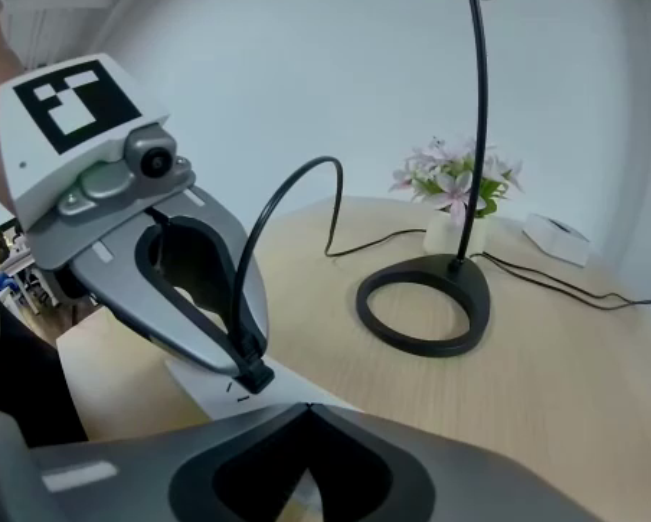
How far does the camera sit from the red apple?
I can't answer that: there isn't a red apple in the photo.
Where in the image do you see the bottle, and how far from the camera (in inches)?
This photo doesn't show any bottle.
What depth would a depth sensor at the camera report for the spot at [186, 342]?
3.4 inches
